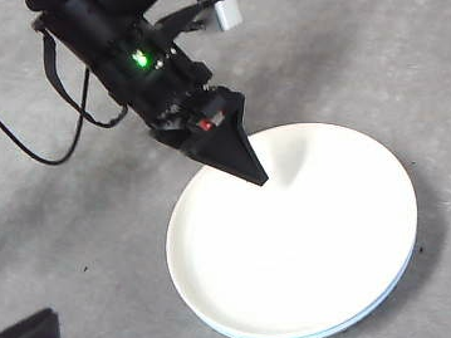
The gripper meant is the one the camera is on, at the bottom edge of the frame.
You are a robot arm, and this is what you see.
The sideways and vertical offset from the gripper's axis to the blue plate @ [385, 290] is 8.5 centimetres to the right and 14.4 centimetres down.
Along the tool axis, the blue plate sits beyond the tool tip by 25.0 centimetres.
